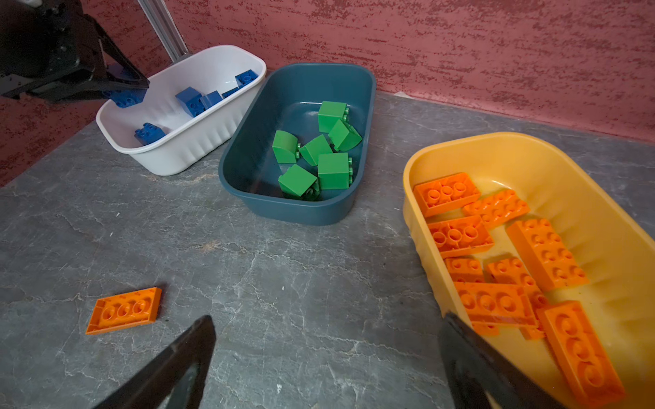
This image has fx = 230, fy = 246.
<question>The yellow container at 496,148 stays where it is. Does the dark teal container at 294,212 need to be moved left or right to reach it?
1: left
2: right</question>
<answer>2</answer>
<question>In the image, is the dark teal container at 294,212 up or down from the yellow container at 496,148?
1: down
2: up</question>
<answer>1</answer>
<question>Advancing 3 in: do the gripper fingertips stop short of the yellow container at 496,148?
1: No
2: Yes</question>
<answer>2</answer>
